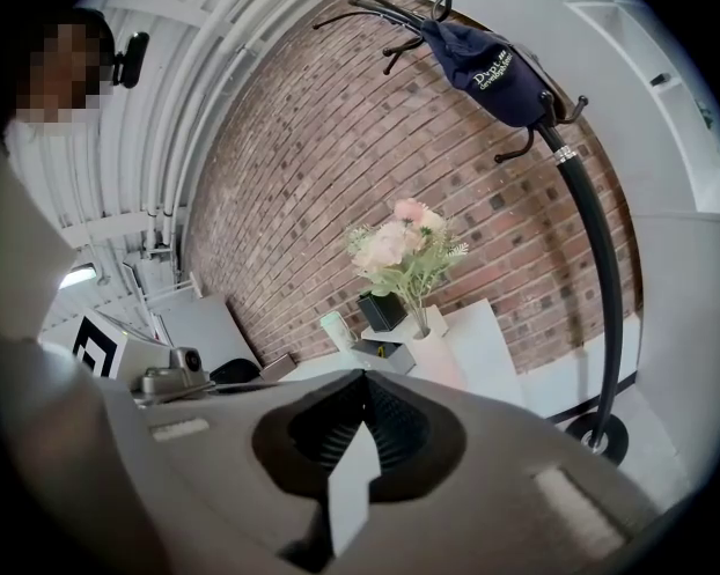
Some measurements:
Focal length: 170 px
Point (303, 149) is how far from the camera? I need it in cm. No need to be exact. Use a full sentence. In this image, the depth of point (303, 149) is roughly 61 cm.
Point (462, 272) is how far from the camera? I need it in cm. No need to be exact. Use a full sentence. In this image, the depth of point (462, 272) is roughly 50 cm.
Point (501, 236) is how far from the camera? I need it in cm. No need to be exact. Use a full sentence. In this image, the depth of point (501, 236) is roughly 42 cm.
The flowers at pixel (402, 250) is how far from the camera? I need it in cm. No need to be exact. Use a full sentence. In this image, the depth of the flowers at pixel (402, 250) is roughly 22 cm.
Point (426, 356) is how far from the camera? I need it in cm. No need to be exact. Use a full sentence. In this image, the depth of point (426, 356) is roughly 23 cm.
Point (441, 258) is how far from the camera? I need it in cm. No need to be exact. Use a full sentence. In this image, the depth of point (441, 258) is roughly 23 cm.
